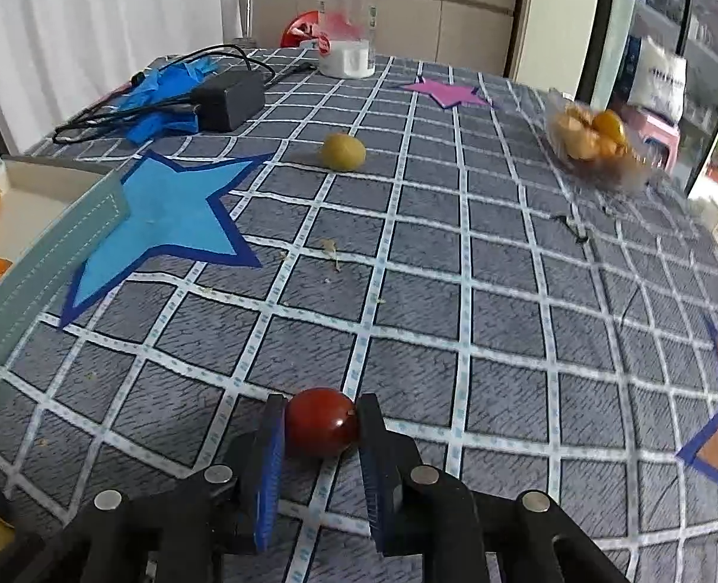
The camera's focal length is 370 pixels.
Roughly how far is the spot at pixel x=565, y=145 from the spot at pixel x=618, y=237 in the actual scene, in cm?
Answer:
10.0
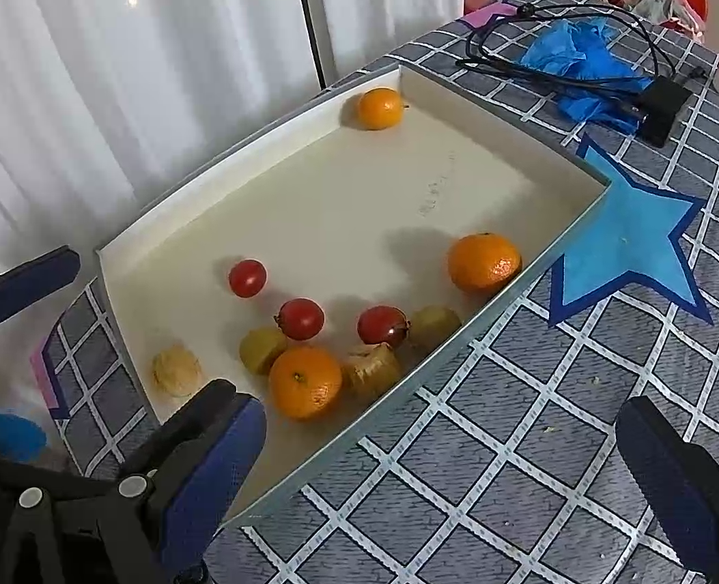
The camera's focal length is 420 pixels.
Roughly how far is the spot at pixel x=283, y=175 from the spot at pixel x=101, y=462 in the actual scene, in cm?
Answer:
23.8
